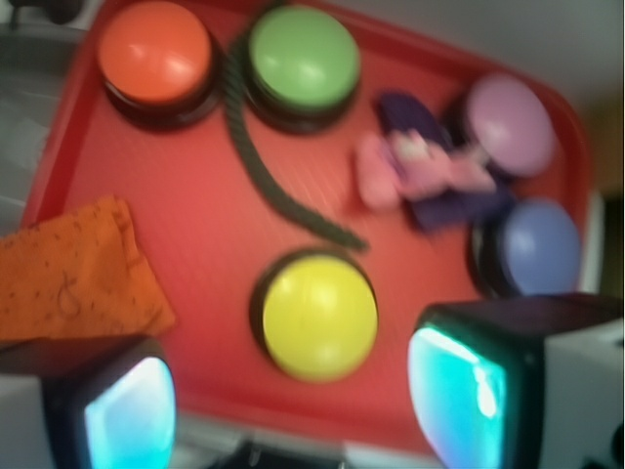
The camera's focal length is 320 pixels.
To pick up the yellow button @ (319, 310), how wide is it across? [mm] Leave out the unit.
Answer: 71
Estimate depth: the green button @ (305, 56). [mm] Leave out the unit.
Answer: 205
